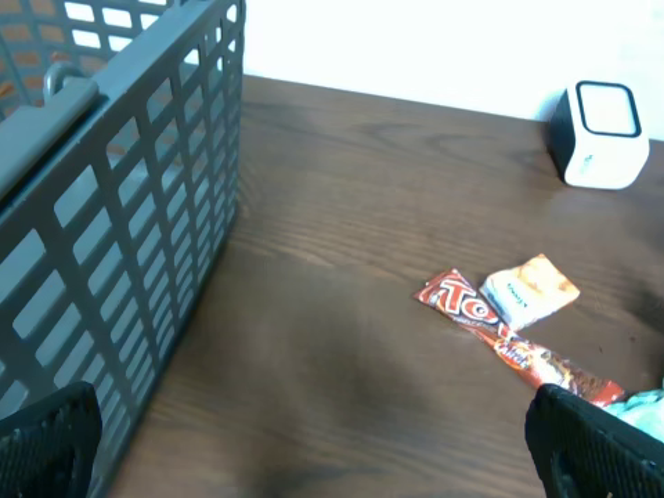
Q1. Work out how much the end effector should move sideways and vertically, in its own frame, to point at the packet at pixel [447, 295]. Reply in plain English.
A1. Move the gripper 12.6 centimeters right and 14.7 centimeters down.

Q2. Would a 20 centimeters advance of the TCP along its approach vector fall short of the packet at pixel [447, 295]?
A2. yes

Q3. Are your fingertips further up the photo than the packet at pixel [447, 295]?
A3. No.

